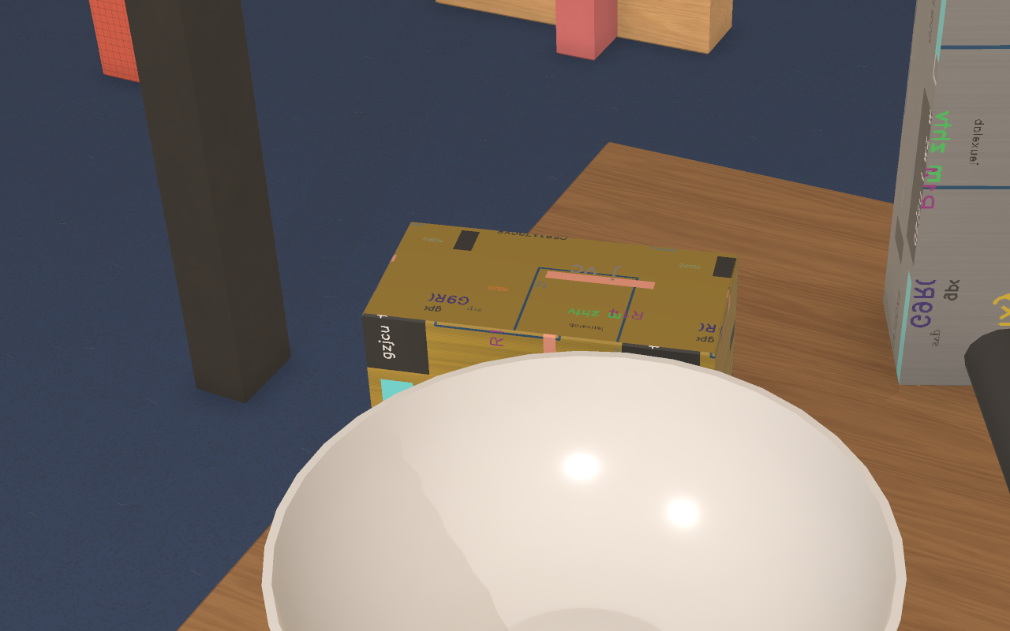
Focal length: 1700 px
| point (181, 407) distance to camera | 201.4 centimetres. |
| point (876, 258) distance from point (701, 65) | 193.1 centimetres. |
| point (614, 246) distance from viewpoint | 65.5 centimetres. |
| point (929, 337) distance from lens | 67.7 centimetres. |
| distance from camera to point (876, 258) | 76.8 centimetres. |
| point (141, 166) minus point (613, 502) depth | 186.8 centimetres. |
